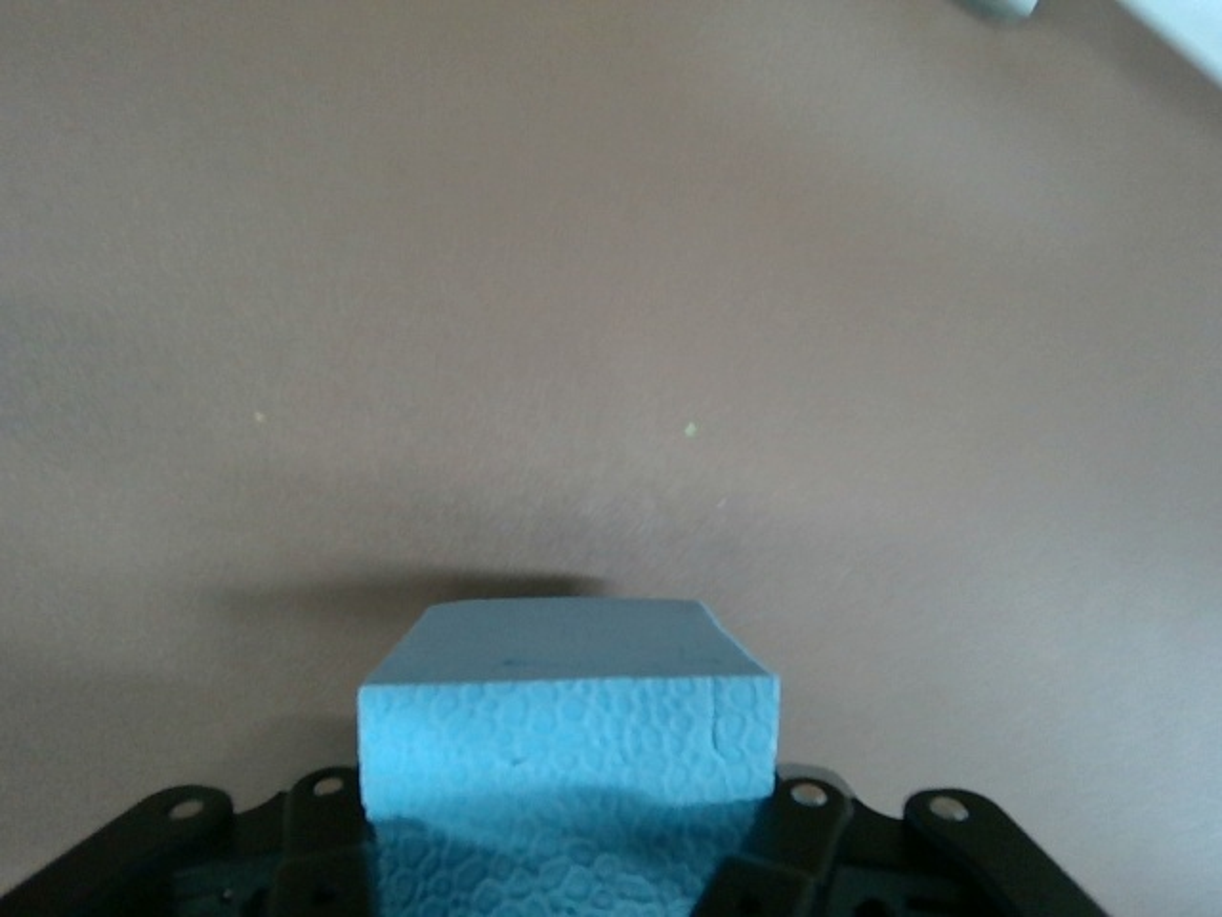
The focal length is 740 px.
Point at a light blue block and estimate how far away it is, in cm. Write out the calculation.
Pixel: (569, 753)
Edge pixels: (359, 755), (774, 755)
Size in pixels = 774 - 359 = 415 px
True size ≈ 6.1 cm
Depth = focal length · true size / size in pixels = 740 · 6.1 / 415 = 10.9 cm
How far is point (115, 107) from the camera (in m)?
0.14
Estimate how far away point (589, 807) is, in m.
0.11
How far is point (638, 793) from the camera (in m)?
0.11
